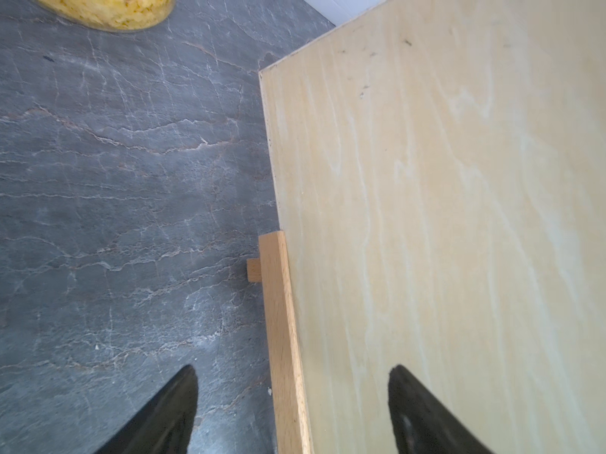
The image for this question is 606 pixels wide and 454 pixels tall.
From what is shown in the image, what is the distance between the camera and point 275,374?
0.522 ft

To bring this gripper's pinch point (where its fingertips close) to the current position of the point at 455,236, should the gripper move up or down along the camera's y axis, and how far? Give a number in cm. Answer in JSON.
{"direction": "up", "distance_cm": 4.7}

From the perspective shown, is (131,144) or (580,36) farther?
(131,144)

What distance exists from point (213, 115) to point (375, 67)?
14.8cm

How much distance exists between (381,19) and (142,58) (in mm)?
183

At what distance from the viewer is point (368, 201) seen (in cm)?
15.2

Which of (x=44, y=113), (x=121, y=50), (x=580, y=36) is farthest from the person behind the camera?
(x=121, y=50)

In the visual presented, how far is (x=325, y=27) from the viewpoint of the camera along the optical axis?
0.39 m

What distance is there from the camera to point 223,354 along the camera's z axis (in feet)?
0.61

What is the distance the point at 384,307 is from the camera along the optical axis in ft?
0.47

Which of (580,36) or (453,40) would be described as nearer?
(580,36)

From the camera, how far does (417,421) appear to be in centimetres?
7.3

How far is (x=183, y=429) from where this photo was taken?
0.08 m

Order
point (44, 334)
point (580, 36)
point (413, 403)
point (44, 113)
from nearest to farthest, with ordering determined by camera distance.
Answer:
point (413, 403), point (580, 36), point (44, 334), point (44, 113)

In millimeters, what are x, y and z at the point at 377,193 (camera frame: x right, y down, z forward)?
(43, -18, 150)

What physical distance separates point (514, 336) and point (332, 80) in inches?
6.25

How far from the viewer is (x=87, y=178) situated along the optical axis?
161 mm

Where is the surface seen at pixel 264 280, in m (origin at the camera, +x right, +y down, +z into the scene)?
(-0.027, 0.035, 0.172)

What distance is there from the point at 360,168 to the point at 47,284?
189 mm

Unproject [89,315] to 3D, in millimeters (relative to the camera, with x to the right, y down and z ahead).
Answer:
(-126, 49, 145)

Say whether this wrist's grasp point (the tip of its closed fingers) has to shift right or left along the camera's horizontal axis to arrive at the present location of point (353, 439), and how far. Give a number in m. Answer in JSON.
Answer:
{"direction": "right", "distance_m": 0.031}

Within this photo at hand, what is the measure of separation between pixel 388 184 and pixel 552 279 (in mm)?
80

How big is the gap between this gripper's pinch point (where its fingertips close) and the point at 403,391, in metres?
0.04

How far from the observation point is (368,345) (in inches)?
5.58

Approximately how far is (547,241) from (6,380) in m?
0.26

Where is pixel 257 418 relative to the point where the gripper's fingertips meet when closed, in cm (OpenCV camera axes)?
(-3.2, 8.5, 9.6)
